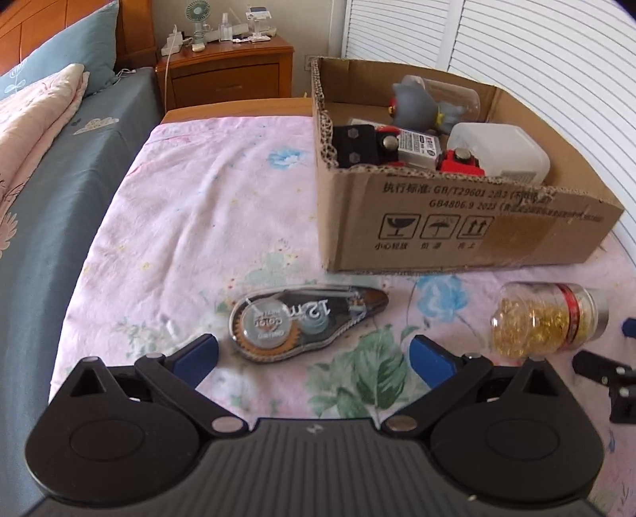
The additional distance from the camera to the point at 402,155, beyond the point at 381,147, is 5.0 cm.
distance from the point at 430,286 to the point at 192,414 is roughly 15.9 cm
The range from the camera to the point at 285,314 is 15.6 cm.
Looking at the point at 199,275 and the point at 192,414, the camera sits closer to the point at 192,414.
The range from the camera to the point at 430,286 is 17.9 cm.
